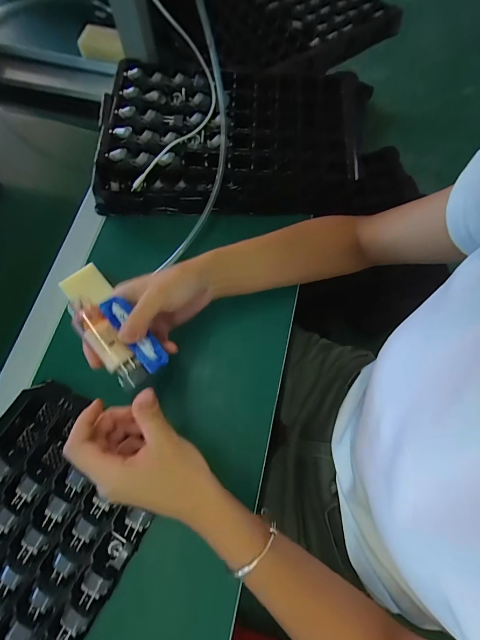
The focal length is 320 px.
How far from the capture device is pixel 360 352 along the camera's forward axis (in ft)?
1.93

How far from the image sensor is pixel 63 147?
2.042 ft

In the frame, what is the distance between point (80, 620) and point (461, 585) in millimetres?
326

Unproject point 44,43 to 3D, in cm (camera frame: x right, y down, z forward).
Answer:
(-36.7, -52.1, 60.7)

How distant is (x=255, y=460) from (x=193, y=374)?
155 millimetres

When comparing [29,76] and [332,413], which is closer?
[332,413]

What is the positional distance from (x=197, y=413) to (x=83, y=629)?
0.808ft

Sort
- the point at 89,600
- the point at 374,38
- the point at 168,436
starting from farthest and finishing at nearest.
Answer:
the point at 374,38 → the point at 89,600 → the point at 168,436

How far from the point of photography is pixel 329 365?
56.0 cm

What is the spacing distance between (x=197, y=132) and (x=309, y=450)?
47.4cm

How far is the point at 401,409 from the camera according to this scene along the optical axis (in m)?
0.26

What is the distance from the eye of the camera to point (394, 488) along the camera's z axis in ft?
0.82

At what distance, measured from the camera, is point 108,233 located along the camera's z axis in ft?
1.64

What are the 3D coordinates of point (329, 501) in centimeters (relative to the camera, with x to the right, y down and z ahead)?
(11.4, 23.2, 41.2)

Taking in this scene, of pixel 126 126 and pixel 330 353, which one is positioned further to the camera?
pixel 330 353

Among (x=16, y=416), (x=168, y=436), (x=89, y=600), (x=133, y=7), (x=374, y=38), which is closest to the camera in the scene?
(x=168, y=436)

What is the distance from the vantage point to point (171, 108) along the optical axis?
18.45 inches

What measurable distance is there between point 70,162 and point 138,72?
264mm

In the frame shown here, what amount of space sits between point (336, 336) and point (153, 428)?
101.4 cm

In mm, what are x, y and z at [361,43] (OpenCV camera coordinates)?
(215, -487, 568)

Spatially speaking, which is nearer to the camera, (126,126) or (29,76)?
(126,126)

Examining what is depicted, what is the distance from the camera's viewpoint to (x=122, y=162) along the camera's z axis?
43.4cm

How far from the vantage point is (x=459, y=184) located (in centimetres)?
27.1
